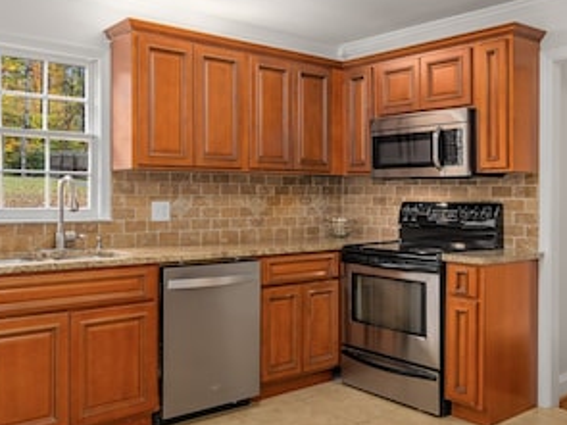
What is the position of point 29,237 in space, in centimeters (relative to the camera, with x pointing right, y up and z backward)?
(-144, -14, -358)

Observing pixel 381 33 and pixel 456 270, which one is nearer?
pixel 456 270

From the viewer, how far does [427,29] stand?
14.8 ft

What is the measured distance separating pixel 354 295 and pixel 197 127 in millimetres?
1505

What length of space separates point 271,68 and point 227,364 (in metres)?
1.99

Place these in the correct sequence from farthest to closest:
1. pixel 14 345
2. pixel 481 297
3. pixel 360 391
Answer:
pixel 360 391, pixel 481 297, pixel 14 345

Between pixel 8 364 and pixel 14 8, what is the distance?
76.5 inches

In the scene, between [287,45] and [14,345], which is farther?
[287,45]

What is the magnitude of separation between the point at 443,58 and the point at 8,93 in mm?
2652

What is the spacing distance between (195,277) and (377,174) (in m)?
1.64

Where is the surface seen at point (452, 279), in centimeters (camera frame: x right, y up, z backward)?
(97, -38, -361)

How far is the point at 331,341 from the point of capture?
425cm

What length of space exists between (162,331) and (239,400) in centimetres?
69

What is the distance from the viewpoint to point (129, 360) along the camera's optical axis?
10.8 ft

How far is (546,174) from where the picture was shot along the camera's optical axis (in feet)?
12.6

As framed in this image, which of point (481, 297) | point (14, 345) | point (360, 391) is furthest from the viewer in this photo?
point (360, 391)

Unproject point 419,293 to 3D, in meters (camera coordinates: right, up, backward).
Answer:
(0.81, -0.48, -3.75)

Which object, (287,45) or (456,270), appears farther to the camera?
(287,45)

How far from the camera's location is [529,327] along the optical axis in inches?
150

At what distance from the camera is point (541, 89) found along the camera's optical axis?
3843 mm

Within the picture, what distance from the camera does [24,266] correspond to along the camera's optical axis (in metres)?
2.95

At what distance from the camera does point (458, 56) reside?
392 cm

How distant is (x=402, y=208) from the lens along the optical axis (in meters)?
4.64
